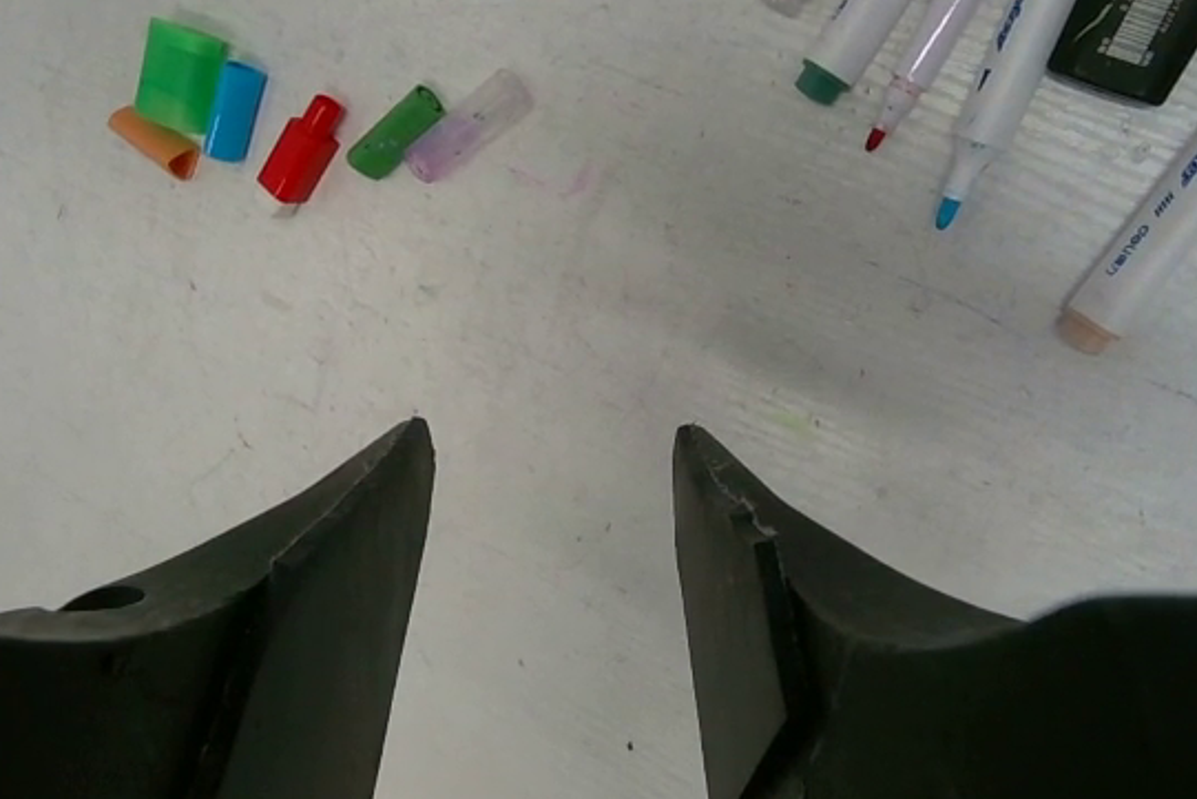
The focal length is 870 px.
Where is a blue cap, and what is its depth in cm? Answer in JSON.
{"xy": [240, 85], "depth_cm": 26.8}
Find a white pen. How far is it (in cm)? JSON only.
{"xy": [996, 80], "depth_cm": 18.8}
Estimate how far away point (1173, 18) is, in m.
0.17
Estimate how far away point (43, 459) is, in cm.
35.0
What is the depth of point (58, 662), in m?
0.05
